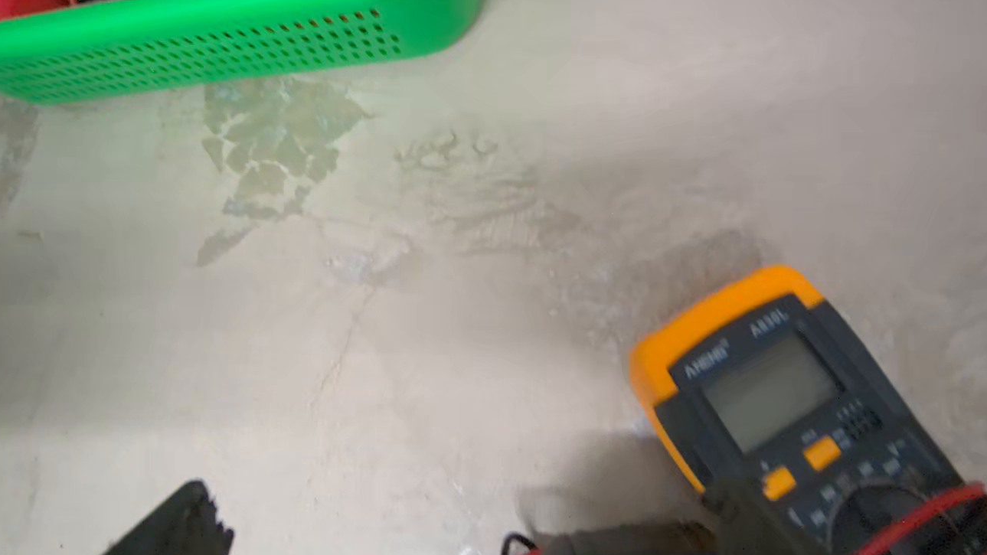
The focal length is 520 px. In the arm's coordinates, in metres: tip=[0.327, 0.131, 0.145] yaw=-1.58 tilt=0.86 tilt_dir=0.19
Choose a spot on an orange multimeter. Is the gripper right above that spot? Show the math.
Orange multimeter: at (766, 395)
Where the gripper would land: (536, 474)
Error right in the picture ≈ 0.079 m
Error up in the picture ≈ 0.026 m
Picture right, in the arm's axes = (cos(yaw), sin(yaw)) = (cos(-1.58), sin(-1.58)) = (-0.009, -1.000)
Picture up, in the arm's axes = (-sin(yaw), cos(yaw)) = (1.000, -0.009)
Move = error right · picture right + error up · picture up = 0.079 · (-0.009, -1.000) + 0.026 · (1.000, -0.009) = (0.025, -0.079) m
Target = tip + move = (0.327, 0.131) + (0.025, -0.079) = (0.352, 0.052) m
Length of the move = √(0.025² + (-0.079)²) = 0.083 m
Lined up (within 0.02 m)? 0.083 ≥ 0.02, so no
